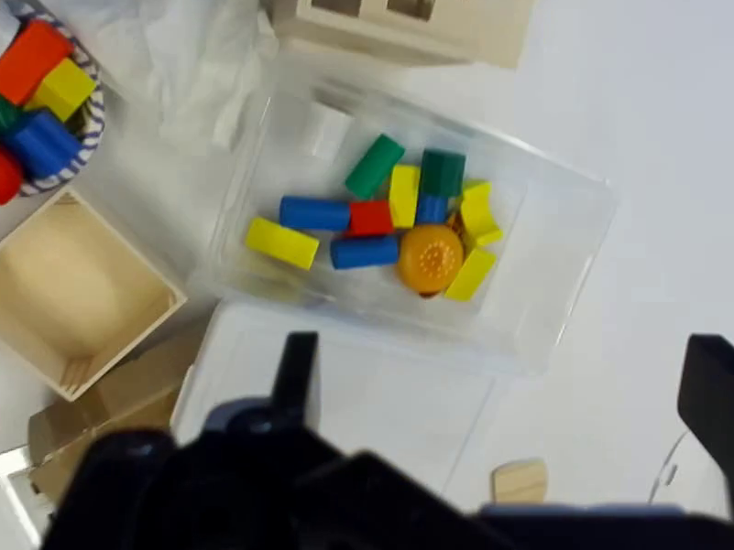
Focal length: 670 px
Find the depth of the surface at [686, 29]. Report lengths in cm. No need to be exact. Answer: Estimated at 71 centimeters.
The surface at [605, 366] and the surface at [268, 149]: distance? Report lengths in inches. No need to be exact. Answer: About 19 inches, straight-line.
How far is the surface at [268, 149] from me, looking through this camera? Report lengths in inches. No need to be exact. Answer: 24 inches.
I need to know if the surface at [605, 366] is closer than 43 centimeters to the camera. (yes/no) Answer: No.
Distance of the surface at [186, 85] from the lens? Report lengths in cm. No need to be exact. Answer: Estimated at 56 centimeters.
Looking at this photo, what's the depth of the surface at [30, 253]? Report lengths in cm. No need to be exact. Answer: Maybe 59 centimeters.
